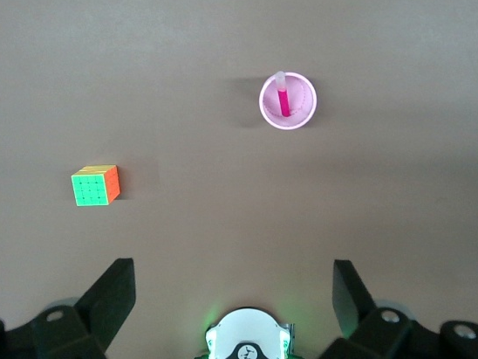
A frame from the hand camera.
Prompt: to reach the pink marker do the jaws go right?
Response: yes

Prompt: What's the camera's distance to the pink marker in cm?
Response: 55.5

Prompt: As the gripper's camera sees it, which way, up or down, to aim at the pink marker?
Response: up

